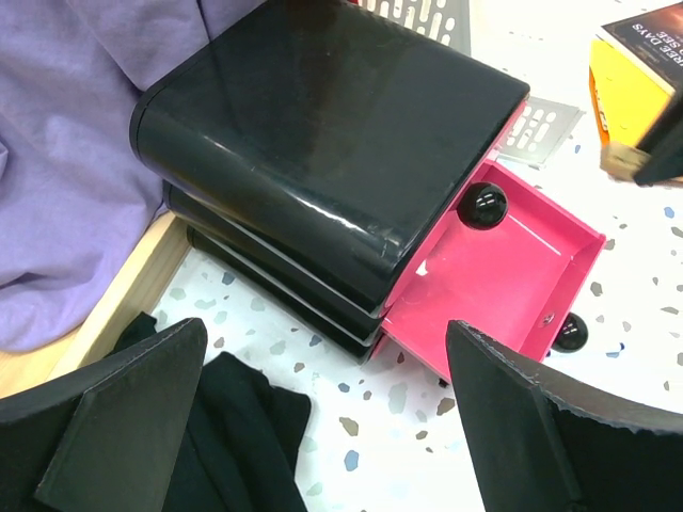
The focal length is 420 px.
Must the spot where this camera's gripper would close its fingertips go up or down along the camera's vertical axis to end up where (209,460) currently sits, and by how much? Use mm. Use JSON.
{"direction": "down", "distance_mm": 101}

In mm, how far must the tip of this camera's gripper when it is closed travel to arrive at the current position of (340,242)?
78

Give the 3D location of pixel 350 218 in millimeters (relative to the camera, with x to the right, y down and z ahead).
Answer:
(1, -22, 218)

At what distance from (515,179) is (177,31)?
264mm

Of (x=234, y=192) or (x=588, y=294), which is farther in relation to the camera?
(x=588, y=294)

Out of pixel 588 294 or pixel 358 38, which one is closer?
pixel 358 38

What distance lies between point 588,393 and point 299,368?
0.300 m

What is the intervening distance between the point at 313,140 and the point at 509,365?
0.179 metres

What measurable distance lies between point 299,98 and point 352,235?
9.9 cm

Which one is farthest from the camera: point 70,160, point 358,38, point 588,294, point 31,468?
point 588,294

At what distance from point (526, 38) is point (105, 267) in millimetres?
490

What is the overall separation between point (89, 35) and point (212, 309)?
22.7 cm

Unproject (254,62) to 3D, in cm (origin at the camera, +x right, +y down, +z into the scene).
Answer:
(-6.0, -12.7, 26.6)

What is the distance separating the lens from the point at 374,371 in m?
0.360

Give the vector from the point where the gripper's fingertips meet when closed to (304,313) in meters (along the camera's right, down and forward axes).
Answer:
(-0.027, 0.019, 0.189)

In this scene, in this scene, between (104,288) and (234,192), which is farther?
(104,288)

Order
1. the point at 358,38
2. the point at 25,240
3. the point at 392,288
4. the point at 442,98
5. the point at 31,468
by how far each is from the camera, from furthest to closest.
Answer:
the point at 25,240, the point at 358,38, the point at 442,98, the point at 392,288, the point at 31,468

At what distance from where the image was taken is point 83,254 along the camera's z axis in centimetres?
36.4

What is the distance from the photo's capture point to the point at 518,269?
0.334 meters

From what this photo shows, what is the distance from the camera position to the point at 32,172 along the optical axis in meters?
0.338

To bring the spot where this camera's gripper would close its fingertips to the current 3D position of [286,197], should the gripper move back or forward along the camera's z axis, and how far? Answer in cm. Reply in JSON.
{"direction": "forward", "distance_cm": 7.7}

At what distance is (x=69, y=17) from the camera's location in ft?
0.811

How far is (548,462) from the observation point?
0.076 metres

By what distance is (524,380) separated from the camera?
8.8cm

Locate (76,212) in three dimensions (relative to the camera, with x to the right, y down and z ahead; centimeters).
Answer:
(-23.6, -4.0, 35.7)

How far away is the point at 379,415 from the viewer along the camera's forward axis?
13.54 inches

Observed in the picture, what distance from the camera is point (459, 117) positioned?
25.0 centimetres
